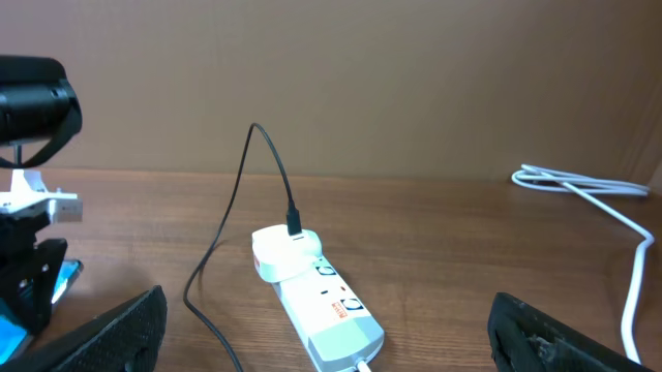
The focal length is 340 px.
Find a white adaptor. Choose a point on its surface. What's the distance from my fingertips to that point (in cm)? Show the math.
Where the fingertips would meet: at (327, 307), depth ≈ 9.5 cm
White adaptor: at (338, 330), depth ≈ 28.5 cm
Forward = object depth − fingertip depth = 28.5 − 9.5 = 19.0 cm
Right of the fingertips ≈ 1.0 cm
Down from the fingertips ≈ 8.9 cm
Distance = √(forward² + right² + down²) = √(19.0² + 1.0² + 8.9²) = 21.0 cm
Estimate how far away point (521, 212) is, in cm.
51.8
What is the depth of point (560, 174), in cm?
59.5
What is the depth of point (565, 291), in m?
0.362
